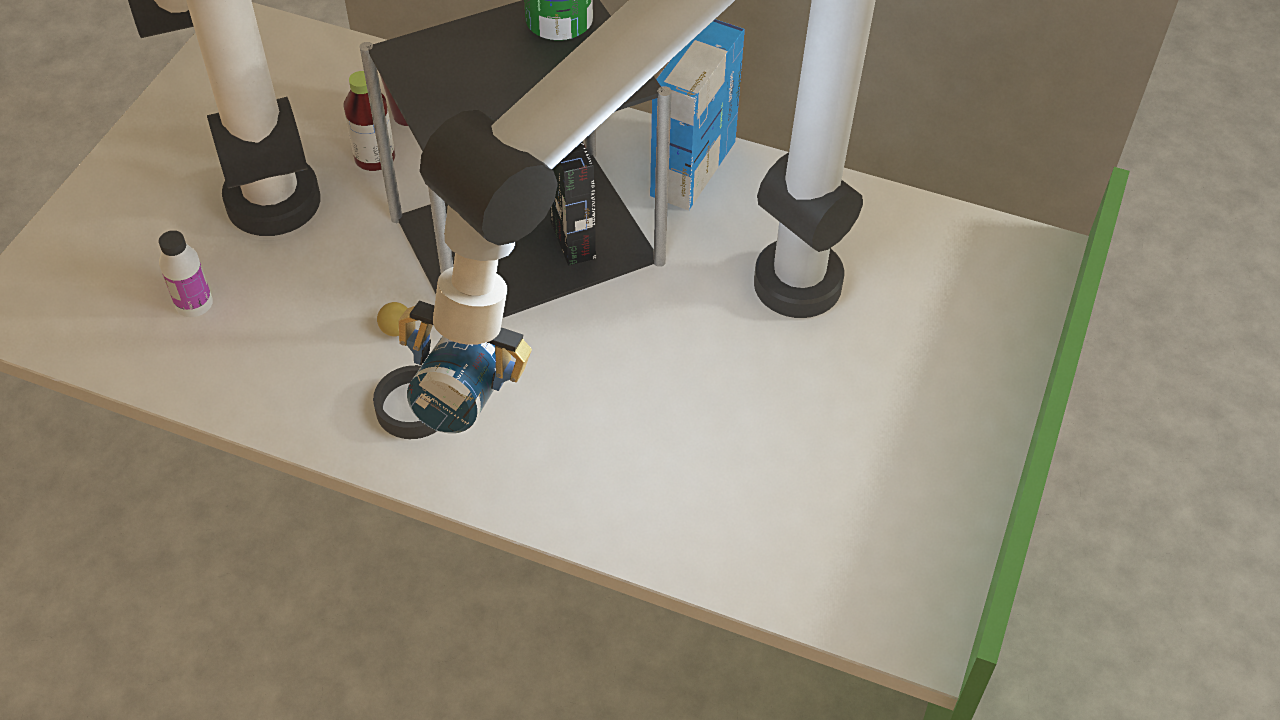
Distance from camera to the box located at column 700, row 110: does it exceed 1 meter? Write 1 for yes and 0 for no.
1
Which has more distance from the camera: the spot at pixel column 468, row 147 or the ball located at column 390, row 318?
the ball located at column 390, row 318
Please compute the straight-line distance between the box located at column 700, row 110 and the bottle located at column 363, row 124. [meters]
around 0.45 meters
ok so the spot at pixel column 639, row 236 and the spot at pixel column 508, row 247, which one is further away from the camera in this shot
the spot at pixel column 639, row 236
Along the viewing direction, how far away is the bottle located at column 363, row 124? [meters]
around 1.96 meters
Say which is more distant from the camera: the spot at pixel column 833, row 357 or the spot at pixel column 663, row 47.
the spot at pixel column 833, row 357
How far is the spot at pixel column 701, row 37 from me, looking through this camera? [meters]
around 1.90 meters
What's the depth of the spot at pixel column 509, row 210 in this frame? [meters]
around 1.33 meters
